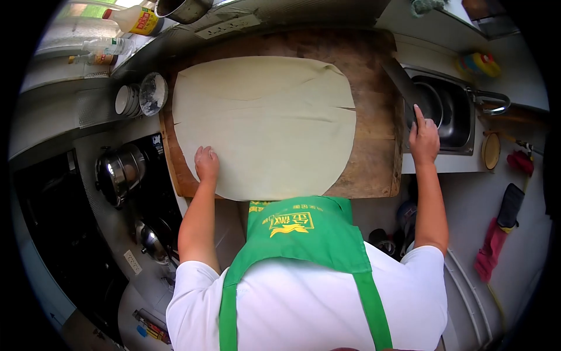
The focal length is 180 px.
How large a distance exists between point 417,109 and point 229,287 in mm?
576

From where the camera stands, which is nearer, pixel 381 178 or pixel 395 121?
pixel 395 121

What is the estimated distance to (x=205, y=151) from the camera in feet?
1.982

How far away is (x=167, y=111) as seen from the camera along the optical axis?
633 millimetres

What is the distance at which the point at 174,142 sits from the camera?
26.76 inches

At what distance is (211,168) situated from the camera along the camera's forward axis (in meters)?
0.551

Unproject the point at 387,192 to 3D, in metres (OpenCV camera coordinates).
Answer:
(0.388, 0.070, 0.592)

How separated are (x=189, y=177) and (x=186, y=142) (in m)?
0.165

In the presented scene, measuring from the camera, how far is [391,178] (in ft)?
1.892

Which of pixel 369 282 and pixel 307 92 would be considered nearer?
pixel 369 282

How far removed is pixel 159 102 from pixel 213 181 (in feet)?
1.518

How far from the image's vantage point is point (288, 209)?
1.397ft

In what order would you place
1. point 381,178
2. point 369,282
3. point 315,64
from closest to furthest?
point 369,282 < point 315,64 < point 381,178

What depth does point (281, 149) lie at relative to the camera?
1.885ft

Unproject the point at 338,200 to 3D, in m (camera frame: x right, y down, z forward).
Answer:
(0.176, 0.086, 0.559)

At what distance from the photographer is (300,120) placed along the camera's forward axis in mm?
541

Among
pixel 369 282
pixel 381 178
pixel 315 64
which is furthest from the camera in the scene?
pixel 381 178

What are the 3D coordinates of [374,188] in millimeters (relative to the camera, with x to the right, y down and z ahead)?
(333, 54, 600)

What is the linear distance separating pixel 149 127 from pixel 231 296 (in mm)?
933

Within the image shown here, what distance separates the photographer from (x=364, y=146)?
1.813ft

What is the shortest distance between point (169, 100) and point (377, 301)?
2.927 feet

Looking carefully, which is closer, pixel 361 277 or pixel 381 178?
pixel 361 277

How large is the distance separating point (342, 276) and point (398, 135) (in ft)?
1.685
